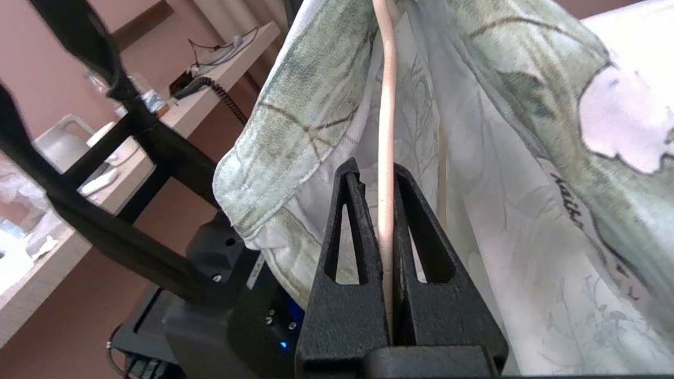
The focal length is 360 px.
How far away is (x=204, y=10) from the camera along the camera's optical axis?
1.41 metres

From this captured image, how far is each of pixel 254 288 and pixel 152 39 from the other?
1.32m

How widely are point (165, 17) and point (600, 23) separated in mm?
1367

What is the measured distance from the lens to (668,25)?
0.53m

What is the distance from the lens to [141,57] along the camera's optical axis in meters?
1.28

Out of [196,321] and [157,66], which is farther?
[157,66]

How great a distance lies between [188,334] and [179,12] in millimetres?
1438

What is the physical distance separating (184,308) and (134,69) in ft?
4.09

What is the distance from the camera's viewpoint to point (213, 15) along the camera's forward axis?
1.43 metres

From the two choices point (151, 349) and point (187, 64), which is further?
point (187, 64)

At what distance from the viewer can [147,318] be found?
1.693ft

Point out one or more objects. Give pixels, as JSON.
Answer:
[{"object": "hanger", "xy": [384, 151]}]

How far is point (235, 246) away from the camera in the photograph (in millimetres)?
303

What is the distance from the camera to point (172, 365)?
48.4cm

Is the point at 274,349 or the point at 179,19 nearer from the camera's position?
the point at 274,349

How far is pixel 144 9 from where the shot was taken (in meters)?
1.27

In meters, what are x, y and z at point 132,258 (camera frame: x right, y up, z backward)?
(-0.151, -0.051, -0.265)

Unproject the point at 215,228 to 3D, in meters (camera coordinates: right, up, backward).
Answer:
(-0.111, -0.035, -0.328)
